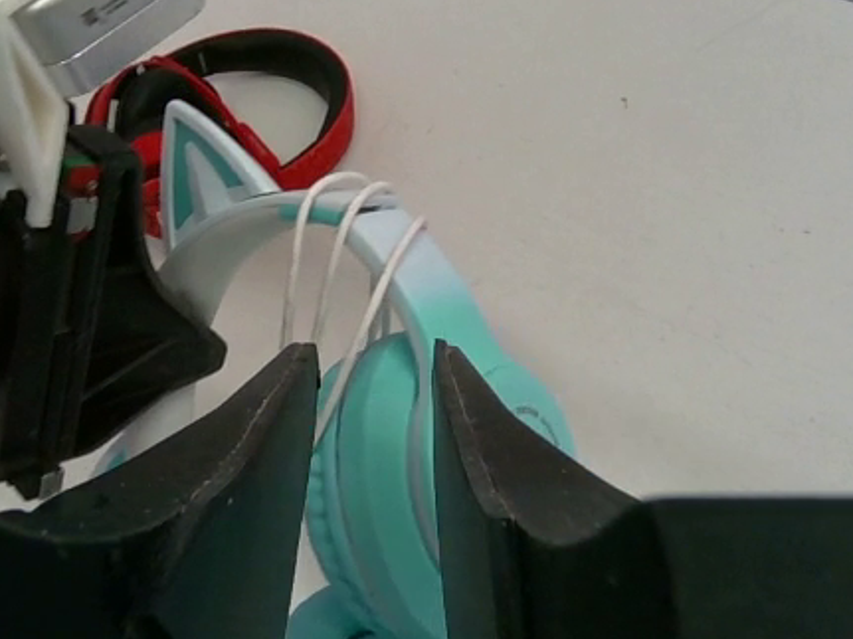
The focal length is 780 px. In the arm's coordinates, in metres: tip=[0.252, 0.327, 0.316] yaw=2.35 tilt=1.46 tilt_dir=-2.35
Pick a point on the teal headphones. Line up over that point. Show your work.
Teal headphones: pixel (371, 489)
Spot straight below the gripper: (406, 466)
Gap right in the picture ~ -0.008 m
Gap up in the picture ~ -0.006 m
Picture right, in the arm's axes = (cos(yaw), sin(yaw)) = (cos(2.35), sin(2.35)) = (-0.703, 0.711)
Picture up, in the arm's axes = (-sin(yaw), cos(yaw)) = (-0.711, -0.703)
Move = gap right * picture right + gap up * picture up = -0.008 * (-0.703, 0.711) + (-0.006) * (-0.711, -0.703) = (0.010, -0.001) m
Goal = tip + move = (0.252, 0.327) + (0.010, -0.001) = (0.262, 0.326) m
Distance to move = sqrt(0.010**2 + (-0.001)**2) = 0.010 m
Lined up before moving (within 0.02 m)? 0.010 < 0.02, so yes
